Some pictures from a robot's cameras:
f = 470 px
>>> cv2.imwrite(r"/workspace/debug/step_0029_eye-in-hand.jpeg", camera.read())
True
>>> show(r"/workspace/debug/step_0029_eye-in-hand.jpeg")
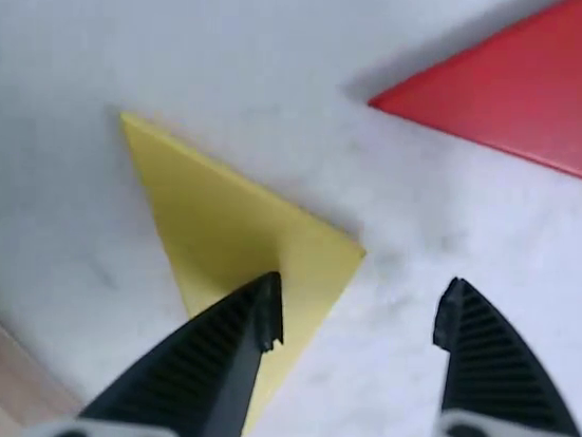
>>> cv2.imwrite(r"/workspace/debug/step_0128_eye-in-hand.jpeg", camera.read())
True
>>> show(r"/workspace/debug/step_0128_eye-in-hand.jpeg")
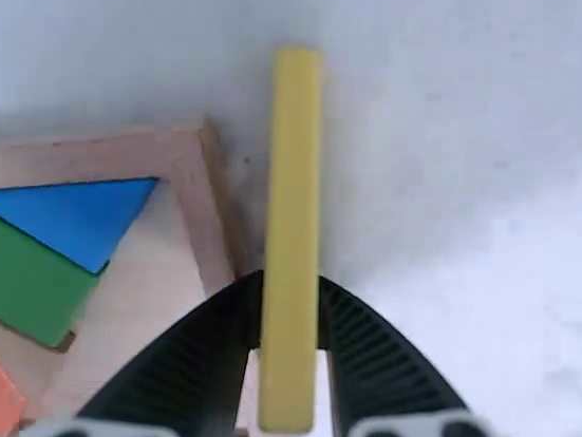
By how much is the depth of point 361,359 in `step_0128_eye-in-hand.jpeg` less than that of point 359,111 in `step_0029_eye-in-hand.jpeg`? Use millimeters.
24

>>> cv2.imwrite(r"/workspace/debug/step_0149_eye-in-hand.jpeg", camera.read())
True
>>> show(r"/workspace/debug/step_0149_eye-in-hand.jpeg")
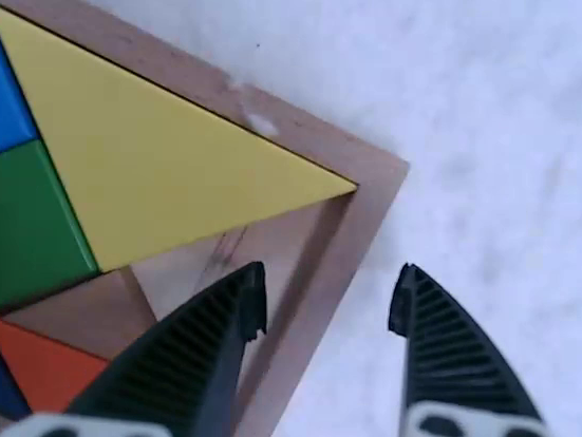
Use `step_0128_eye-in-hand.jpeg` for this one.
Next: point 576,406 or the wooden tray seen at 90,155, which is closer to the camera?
wooden tray seen at 90,155

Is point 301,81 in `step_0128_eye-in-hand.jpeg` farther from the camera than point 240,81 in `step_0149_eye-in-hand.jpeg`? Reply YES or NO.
NO

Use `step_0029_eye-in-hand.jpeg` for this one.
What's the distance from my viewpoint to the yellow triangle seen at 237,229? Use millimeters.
124

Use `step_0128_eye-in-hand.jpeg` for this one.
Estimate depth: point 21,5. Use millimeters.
95

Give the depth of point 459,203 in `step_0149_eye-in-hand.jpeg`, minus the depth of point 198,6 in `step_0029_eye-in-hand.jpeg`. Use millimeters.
20

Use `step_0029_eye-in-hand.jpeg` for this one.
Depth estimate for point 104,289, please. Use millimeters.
127

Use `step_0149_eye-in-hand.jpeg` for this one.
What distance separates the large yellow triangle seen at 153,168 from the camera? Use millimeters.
121

